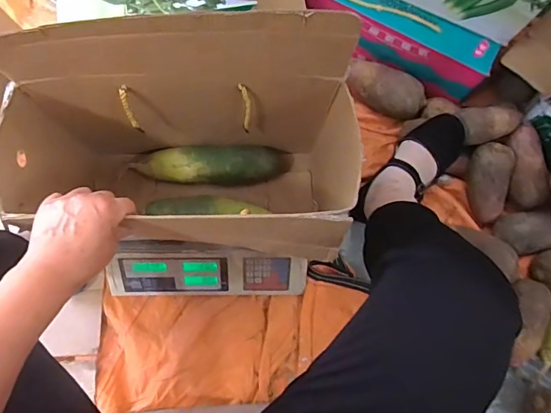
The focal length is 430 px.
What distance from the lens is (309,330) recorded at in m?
0.746

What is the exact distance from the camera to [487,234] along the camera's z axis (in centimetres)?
76.7

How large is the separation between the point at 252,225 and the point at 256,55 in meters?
0.173

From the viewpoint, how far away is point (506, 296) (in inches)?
14.71

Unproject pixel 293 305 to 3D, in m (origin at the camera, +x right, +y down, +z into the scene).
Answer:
(0.030, 0.170, 0.748)

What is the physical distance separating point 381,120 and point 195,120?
41.7 cm

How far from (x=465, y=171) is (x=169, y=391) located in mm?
631

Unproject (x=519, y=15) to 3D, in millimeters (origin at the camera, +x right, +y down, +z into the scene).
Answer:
(370, -291, 672)

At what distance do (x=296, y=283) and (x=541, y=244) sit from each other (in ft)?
1.386

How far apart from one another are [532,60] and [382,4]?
27.4 cm

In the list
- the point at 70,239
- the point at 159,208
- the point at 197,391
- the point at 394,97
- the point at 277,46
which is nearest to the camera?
the point at 70,239

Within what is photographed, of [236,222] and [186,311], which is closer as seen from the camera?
[236,222]

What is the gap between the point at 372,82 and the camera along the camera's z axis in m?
0.775

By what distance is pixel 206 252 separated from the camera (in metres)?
0.688

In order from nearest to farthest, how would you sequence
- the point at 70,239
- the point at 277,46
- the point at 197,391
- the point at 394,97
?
1. the point at 70,239
2. the point at 277,46
3. the point at 197,391
4. the point at 394,97

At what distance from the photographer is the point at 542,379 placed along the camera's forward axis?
0.759m

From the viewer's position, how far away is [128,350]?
0.721m

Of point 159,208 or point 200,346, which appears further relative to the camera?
point 200,346

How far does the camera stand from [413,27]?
73.1cm

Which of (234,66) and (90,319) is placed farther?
(90,319)

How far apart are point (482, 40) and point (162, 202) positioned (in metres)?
0.585

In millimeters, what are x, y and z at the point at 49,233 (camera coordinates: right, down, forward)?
(-201, 24, 370)

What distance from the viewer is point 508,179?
2.494 ft
